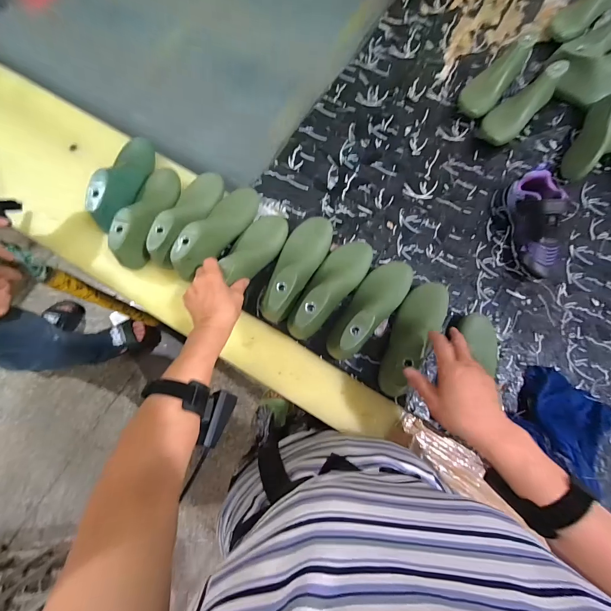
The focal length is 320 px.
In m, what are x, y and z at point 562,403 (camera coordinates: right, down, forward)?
(0.399, 0.151, 0.490)

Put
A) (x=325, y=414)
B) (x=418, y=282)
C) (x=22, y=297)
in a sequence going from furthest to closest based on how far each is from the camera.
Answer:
(x=22, y=297)
(x=418, y=282)
(x=325, y=414)

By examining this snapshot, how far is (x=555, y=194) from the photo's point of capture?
0.556 meters

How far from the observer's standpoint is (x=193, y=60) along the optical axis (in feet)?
2.786

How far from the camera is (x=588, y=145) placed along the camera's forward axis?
2.015 feet

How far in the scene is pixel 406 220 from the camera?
0.600m

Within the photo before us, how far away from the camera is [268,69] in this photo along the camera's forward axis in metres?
0.891

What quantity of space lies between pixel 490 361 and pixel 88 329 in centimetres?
130.4

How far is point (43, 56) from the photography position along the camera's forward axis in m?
0.682

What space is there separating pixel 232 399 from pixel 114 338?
0.888 metres

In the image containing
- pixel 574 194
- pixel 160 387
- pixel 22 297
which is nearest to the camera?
pixel 160 387

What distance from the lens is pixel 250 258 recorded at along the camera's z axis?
508mm

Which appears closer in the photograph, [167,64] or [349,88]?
[349,88]

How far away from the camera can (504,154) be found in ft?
2.137

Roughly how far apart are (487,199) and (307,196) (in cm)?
35.4

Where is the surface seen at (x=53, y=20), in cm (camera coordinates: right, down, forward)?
(-57.3, -64.8, 71.9)

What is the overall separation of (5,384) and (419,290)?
1.401m

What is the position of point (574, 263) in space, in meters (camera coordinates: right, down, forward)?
(0.502, -0.078, 0.591)

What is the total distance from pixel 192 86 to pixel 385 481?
3.311 ft

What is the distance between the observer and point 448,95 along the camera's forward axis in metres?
0.699

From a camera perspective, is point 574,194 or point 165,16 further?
point 165,16

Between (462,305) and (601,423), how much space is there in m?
0.262

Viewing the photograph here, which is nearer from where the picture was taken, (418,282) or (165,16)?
(418,282)
